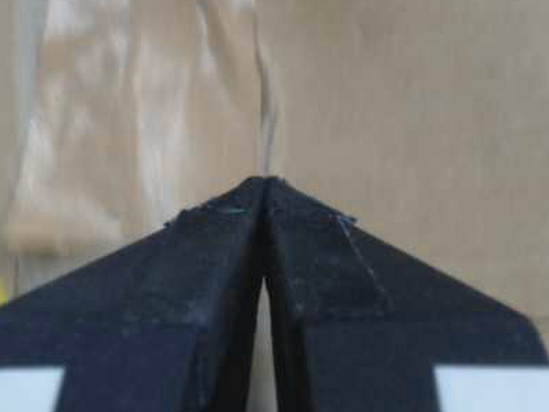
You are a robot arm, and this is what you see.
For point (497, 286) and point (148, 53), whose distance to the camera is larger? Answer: point (148, 53)
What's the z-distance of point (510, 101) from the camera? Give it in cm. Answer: 16.8 cm
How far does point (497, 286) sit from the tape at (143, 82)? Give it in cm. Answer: 7.7 cm
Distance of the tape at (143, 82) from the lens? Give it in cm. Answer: 17.2 cm
